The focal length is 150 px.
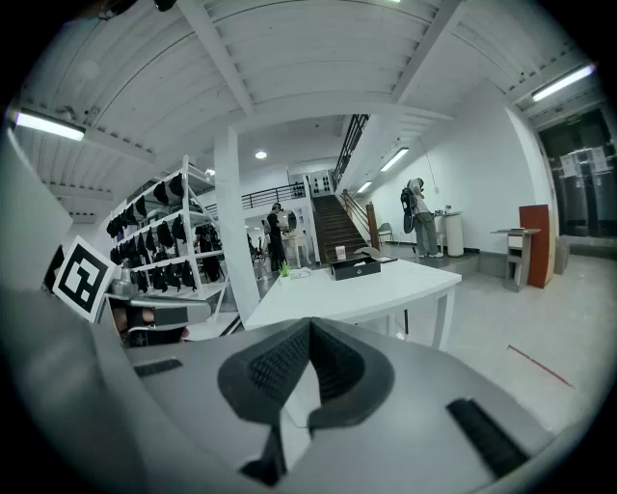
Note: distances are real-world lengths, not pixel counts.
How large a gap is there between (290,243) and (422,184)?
10.780 ft

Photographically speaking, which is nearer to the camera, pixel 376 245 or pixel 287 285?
pixel 287 285

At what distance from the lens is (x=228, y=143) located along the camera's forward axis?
149.5 cm

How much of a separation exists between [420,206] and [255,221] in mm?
5710

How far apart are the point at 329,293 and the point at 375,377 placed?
0.552 metres

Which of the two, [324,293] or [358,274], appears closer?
[324,293]

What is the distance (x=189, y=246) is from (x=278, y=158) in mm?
5975

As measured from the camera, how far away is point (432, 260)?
222.4cm

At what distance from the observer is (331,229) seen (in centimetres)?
466.3

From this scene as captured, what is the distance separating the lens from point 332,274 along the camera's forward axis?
831 mm

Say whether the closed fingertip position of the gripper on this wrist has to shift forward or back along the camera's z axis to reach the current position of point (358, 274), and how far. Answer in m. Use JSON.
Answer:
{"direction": "forward", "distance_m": 0.600}

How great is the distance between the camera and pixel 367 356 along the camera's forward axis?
0.052 m

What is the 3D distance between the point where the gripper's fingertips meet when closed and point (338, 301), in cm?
42.0

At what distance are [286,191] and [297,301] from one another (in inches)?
249.73

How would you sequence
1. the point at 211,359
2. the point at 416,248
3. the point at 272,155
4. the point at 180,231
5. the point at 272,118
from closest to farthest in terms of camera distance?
the point at 211,359, the point at 180,231, the point at 272,118, the point at 416,248, the point at 272,155

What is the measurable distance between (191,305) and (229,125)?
2.381 metres

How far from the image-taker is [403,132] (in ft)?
7.566

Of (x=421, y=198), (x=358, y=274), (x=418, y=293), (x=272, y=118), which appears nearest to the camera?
(x=418, y=293)

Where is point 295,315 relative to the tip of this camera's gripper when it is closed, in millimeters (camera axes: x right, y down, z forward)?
(-45, 166, 338)

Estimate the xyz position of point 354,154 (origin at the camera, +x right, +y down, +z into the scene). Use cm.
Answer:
(119.6, -259.8, 358.9)

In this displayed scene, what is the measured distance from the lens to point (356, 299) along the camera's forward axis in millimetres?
477

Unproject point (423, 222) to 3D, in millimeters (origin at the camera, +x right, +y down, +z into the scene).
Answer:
(2060, -462, 2269)

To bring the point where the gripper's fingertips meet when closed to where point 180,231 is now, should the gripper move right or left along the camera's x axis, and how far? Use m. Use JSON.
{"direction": "left", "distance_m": 1.197}

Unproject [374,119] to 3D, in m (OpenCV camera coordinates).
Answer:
(1.168, -2.384, 2.052)

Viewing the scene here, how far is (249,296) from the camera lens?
165.4cm

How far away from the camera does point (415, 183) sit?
7.429ft
